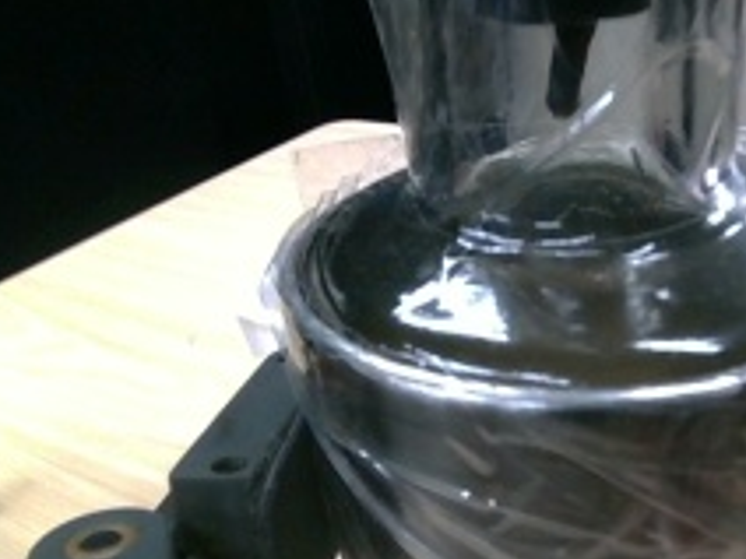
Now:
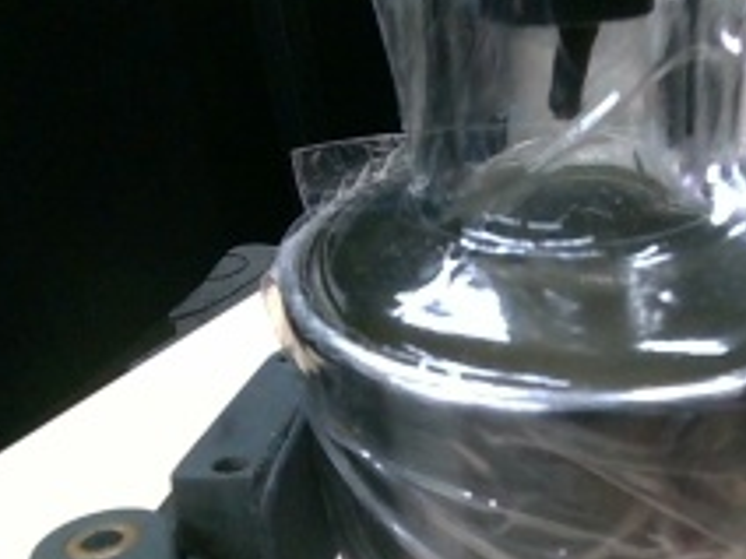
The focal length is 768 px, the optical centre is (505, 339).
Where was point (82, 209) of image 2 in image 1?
[85, 133]
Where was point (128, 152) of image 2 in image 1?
[130, 77]
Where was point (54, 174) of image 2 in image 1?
[56, 95]
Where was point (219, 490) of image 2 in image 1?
on the gripper
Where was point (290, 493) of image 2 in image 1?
on the gripper
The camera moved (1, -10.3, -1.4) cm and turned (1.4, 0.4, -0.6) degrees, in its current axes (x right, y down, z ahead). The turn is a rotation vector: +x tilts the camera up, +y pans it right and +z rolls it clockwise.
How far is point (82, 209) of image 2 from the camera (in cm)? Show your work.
Same point in image 1: (85, 133)
Lens distortion: small
Without the rotation = (85, 133) rotated by (-1.4, -0.4, 0.6) degrees = (83, 148)
Parallax in y = 148 − 209 = -61 px
Pixels from centre = 148 − 339 = -191 px
Depth = (focal length × move down − pixels from centre × move ahead) / parallax = (768 × (-10.3) − (-191) × (-1.4)) / (-61) = (-7910.4 − 267.4) / (-61) = -8177.8 / (-61) = 134.1 cm
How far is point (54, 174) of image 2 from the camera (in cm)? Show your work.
Same point in image 1: (56, 95)
Lens distortion: small
Without the rotation = (56, 95) rotated by (-1.4, -0.4, 0.6) degrees = (55, 110)
Parallax in y = 110 − 174 = -64 px
Pixels from centre = 110 − 339 = -229 px
Depth = (focal length × move down − pixels from centre × move ahead) / parallax = (768 × (-10.3) − (-229) × (-1.4)) / (-64) = (-7910.4 − 320.6) / (-64) = -8231 / (-64) = 128.6 cm
